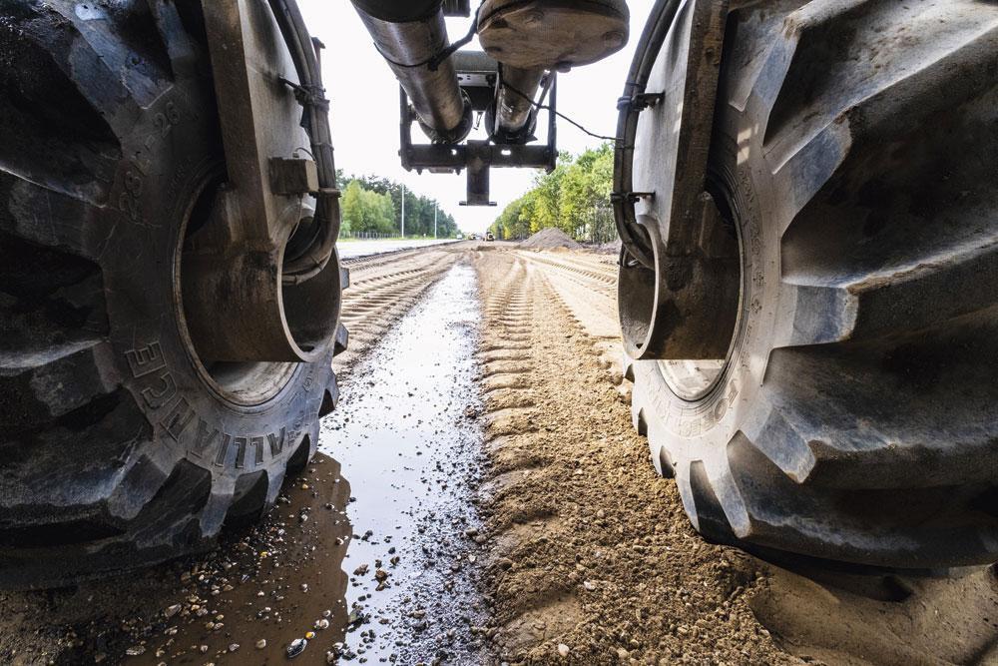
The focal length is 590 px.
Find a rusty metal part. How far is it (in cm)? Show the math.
Position in the image: (475, 149)
Endpoints: (401, 147), (555, 143)
Size in pixels = sqrt((555 - 401)^2 + (147 - 143)^2) = 154 px
Physical size: about 89.6 cm
Distance = focal length * physical size / size in pixels = 590 * 89.6 / 154 = 343.3 cm
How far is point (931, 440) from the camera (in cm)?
114.9
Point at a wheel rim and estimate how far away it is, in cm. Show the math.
Position in the image: (208, 368)
Endpoints: (196, 181), (248, 406)
Size in pixels = sqrt((248 - 196)^2 + (406 - 181)^2) = 231 px
Physical size: about 69.9 cm
Distance = focal length * physical size / size in pixels = 590 * 69.9 / 231 = 178.5 cm
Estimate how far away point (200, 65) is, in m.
1.452
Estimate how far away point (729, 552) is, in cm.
160.1
